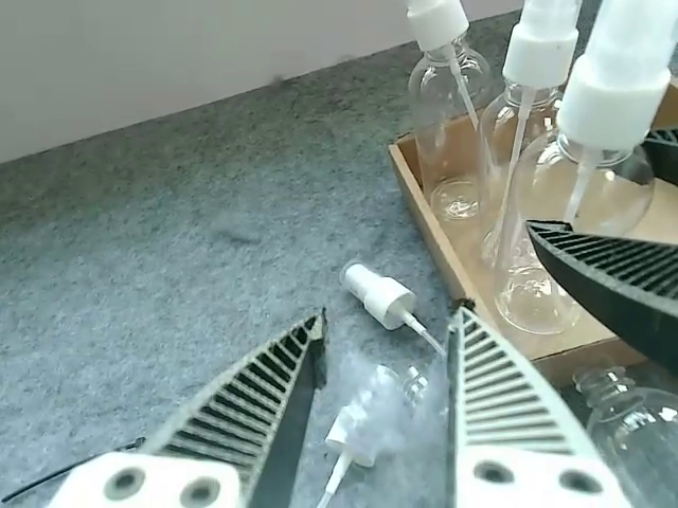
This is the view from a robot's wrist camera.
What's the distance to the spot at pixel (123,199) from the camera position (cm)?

38.1 centimeters

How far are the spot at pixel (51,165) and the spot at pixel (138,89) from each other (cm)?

10.8 centimeters

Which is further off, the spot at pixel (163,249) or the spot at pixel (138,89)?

The spot at pixel (138,89)

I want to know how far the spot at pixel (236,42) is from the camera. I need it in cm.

41.1 centimeters

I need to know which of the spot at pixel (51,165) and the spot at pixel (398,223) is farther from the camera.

The spot at pixel (51,165)

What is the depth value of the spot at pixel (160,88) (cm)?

43.4 centimeters

